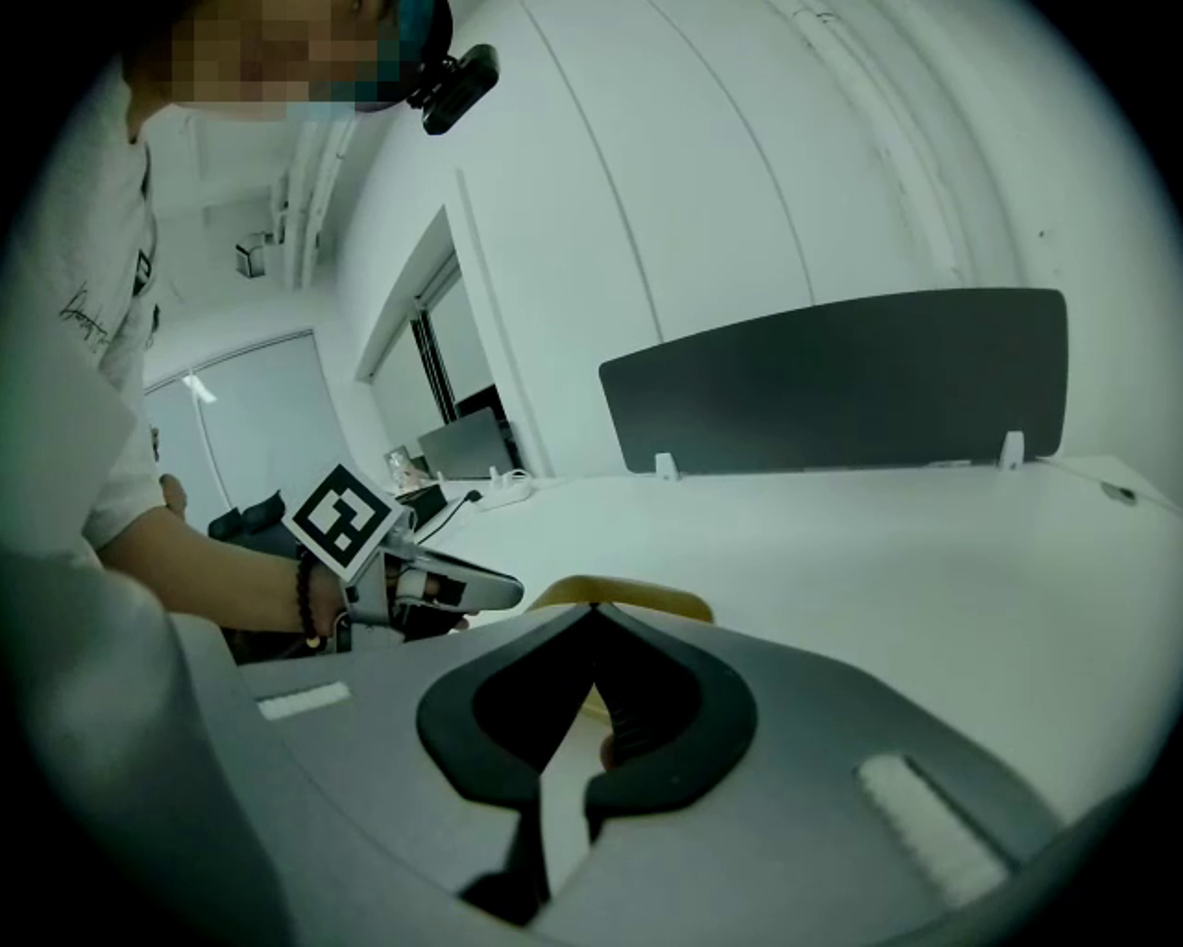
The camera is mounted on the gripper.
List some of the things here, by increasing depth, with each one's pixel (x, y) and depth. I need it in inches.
- yellow object: [570, 590]; 10.9 in
- white power strip: [512, 487]; 28.5 in
- silver laptop: [470, 446]; 38.3 in

